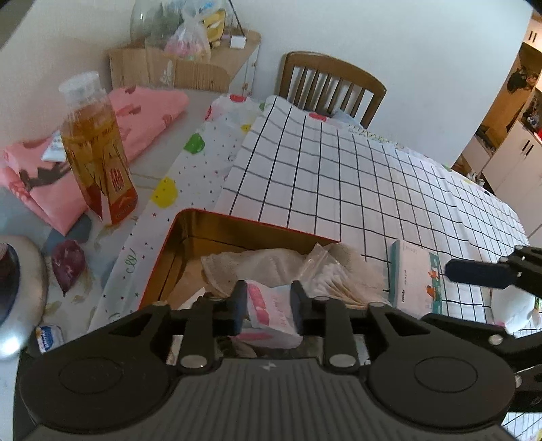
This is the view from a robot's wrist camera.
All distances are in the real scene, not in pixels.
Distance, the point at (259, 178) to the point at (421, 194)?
0.339 m
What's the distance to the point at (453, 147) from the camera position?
1.172 m
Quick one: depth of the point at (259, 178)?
0.381 m
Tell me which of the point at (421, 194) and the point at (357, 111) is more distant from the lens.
The point at (357, 111)
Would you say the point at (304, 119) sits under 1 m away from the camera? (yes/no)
Yes
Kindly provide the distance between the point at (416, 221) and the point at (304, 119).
0.311 m
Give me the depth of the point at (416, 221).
0.403 m
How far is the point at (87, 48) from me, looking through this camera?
0.374 m
